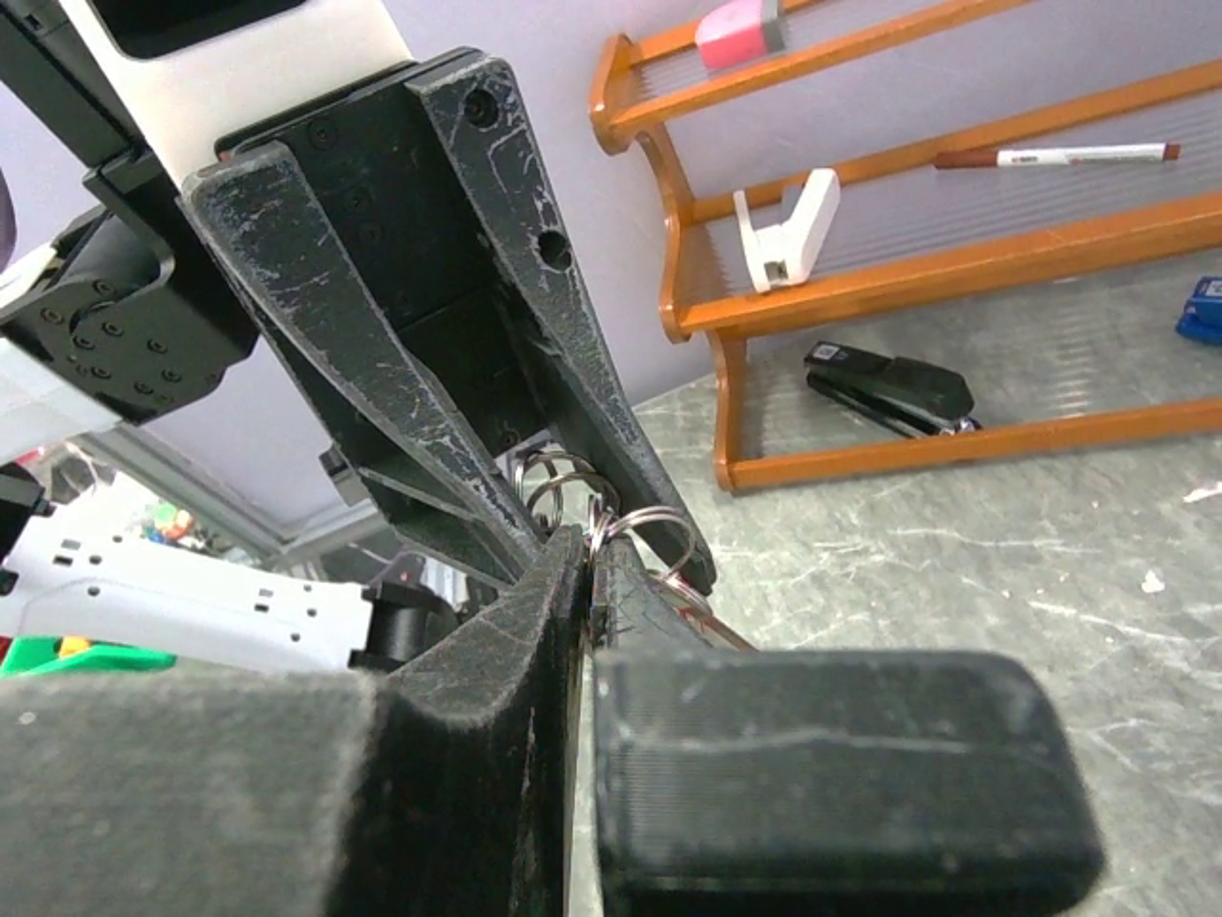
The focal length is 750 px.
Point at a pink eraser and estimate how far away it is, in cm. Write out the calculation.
Position in the image: (734, 31)
Edges: (695, 37), (781, 32)
Span in the image = sqrt((781 - 695)^2 + (37 - 32)^2) = 86 px
True span: about 5.3 cm
Depth = focal length * true span / span in the image = 750 * 5.3 / 86 = 46.2 cm
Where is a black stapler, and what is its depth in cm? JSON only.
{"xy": [888, 388], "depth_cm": 56.2}
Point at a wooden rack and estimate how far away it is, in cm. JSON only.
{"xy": [860, 285], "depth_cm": 48.7}
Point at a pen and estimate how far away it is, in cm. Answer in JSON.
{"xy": [1051, 153], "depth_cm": 48.2}
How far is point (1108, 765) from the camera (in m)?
0.42
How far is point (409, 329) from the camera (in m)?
0.18
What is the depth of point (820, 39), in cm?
45.5
